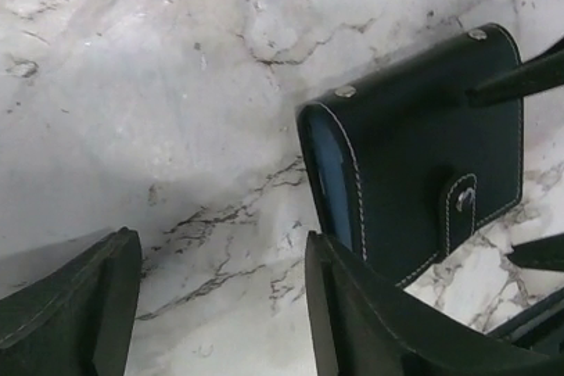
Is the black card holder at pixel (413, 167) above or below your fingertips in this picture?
above
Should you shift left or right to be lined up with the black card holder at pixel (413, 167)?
right
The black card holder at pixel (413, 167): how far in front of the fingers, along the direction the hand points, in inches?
roughly 1.6 inches
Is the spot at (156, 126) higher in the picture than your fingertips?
yes
